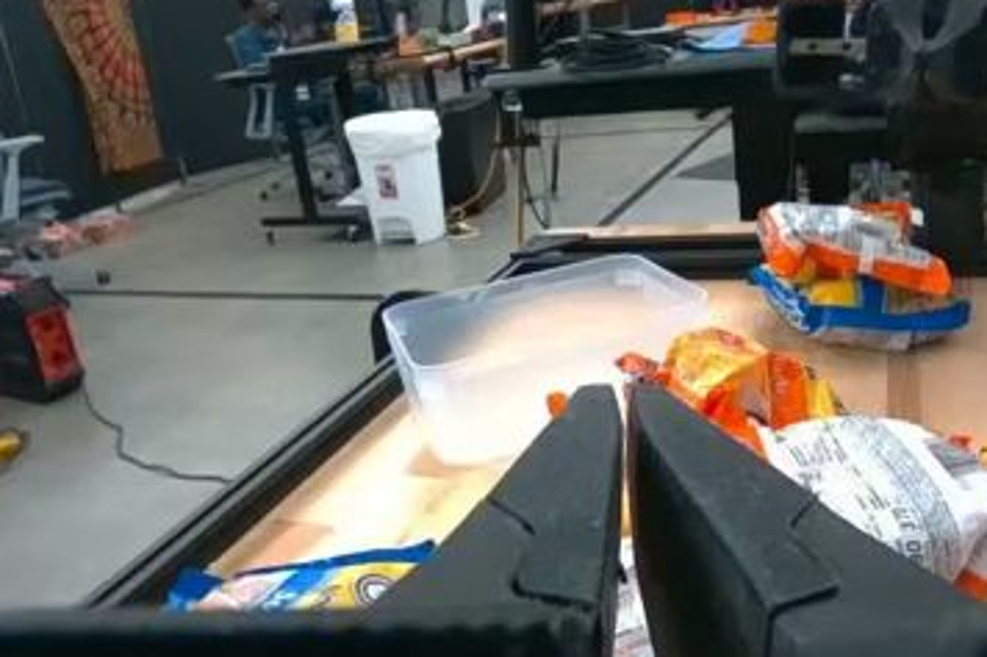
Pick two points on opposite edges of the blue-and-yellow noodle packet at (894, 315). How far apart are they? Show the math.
True size ≈ 12.6 cm
Opposite edges: (769, 298), (966, 326)
Size in the image = √((966 - 769)² + (326 - 298)²) = 199 px
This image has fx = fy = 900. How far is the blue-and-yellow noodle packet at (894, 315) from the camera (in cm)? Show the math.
Distance = focal length × true size / size in the image = 900 × 12.6 / 199 = 57.0 cm
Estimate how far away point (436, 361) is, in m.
0.686
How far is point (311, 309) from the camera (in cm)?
363.6
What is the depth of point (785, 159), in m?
1.123
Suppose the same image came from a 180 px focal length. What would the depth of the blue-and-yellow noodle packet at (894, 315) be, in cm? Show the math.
Distance = focal length × true size / size in the image = 180 × 12.6 / 199 = 11.4 cm
